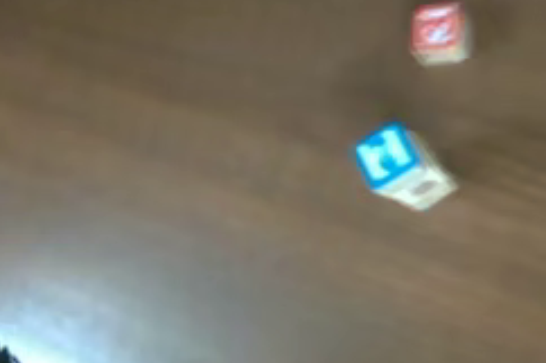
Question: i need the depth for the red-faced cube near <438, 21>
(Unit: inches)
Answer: Somewhere near 19.3 in.

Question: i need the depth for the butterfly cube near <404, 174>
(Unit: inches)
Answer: Somewhere near 15.9 in.

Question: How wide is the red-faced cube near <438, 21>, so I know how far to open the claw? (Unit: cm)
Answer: Close to 3.9 cm.

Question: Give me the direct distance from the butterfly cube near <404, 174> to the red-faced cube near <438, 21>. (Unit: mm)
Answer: Around 130 mm, point to point.

